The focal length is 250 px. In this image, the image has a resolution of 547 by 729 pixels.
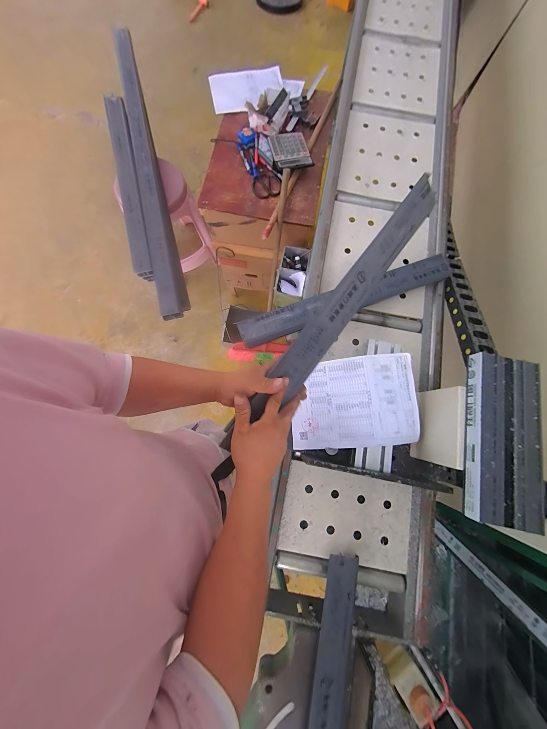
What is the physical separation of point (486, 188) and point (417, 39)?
55.81 inches

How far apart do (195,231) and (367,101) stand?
1.192 metres

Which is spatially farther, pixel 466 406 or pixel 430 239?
pixel 430 239

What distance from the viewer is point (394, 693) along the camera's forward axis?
526mm

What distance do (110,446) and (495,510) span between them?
1.953 ft

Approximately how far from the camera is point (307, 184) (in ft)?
3.021

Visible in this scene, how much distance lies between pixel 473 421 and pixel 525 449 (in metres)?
0.086

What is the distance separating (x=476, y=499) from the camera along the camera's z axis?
0.423m

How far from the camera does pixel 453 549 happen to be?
40.46 inches

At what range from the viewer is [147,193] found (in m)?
1.013

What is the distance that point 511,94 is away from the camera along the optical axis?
151.8cm

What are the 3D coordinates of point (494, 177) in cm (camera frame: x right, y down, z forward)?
(164.3, -139.5, 183.5)

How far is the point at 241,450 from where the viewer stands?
1.189 feet

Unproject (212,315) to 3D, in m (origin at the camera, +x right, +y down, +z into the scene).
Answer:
(-0.377, -0.304, 1.535)

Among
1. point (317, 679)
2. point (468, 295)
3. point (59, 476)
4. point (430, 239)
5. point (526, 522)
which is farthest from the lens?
point (430, 239)

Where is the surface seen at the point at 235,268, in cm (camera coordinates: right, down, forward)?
(-19.5, -49.1, 125.9)

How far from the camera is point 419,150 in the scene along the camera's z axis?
84.9 centimetres

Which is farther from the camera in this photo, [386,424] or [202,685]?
[386,424]

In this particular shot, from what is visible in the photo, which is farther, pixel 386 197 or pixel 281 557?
pixel 386 197

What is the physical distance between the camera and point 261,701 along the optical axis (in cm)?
51.0

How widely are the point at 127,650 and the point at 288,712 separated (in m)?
0.586

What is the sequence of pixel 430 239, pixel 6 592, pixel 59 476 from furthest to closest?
pixel 430 239
pixel 59 476
pixel 6 592

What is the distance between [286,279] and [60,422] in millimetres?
865
